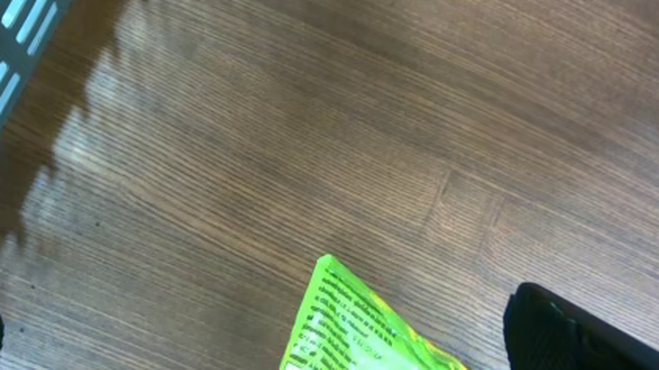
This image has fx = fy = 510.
side-to-side offset of the green packet from fingertips
[A] 5.2 centimeters to the left [B] 5.2 centimeters to the right
[B]
How far forward of the tool tip is the green packet, along the tool axis?
[A] 10.3 centimeters [B] 6.3 centimeters [C] 16.9 centimeters [D] 3.9 centimeters
[A]
